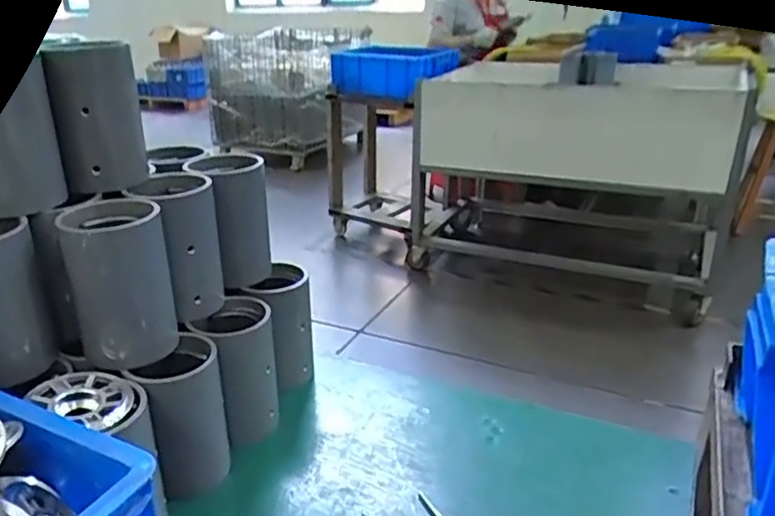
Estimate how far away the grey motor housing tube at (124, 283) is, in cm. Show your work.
Opposite edges: (104, 199), (132, 369)
Actual size ≈ 14.5 cm
Apparent size = sqrt((132 - 104)^2 + (369 - 199)^2) = 172 px
Focal length ≈ 640 px
Depth = focal length * actual size / apparent size = 640 * 14.5 / 172 = 54.0 cm
